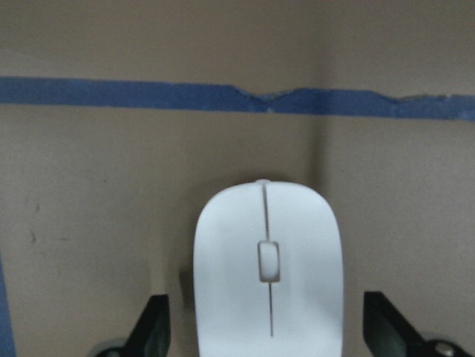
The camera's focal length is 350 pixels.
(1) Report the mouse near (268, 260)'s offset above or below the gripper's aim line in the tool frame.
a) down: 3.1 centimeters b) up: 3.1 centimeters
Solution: b)
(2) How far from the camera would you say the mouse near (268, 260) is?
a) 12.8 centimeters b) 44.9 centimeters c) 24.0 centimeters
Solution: a)
